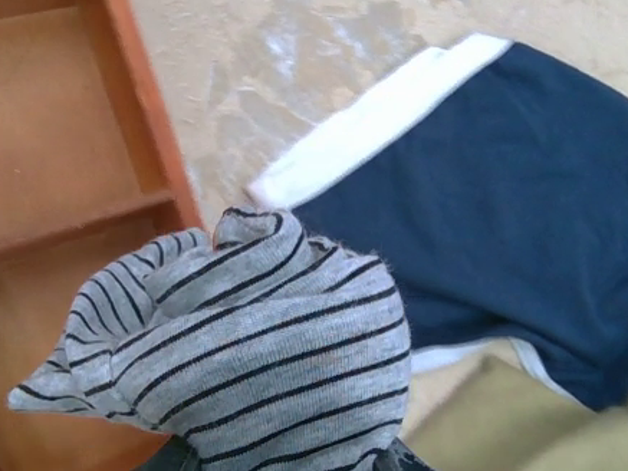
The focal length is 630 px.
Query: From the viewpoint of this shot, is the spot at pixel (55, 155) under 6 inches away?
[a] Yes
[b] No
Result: b
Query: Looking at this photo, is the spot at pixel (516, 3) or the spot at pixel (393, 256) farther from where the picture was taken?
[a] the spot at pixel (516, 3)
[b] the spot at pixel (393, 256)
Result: a
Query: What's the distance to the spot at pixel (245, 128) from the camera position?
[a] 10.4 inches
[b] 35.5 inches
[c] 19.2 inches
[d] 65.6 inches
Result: a
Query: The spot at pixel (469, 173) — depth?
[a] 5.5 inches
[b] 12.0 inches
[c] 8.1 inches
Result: b
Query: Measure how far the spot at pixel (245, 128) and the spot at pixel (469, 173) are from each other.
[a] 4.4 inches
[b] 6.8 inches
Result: a
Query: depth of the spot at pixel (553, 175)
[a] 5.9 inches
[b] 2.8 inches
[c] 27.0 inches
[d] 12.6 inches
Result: d
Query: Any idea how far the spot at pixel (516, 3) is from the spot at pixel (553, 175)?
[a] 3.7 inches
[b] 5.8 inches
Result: a
